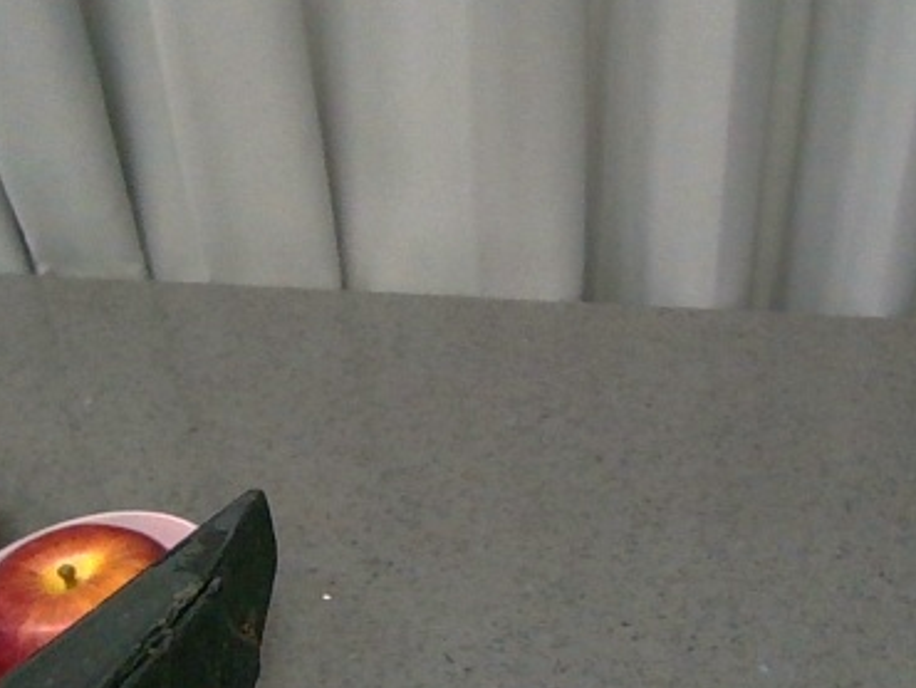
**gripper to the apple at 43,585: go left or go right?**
I'm going with left.

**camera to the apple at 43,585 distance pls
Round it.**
38 cm or so.

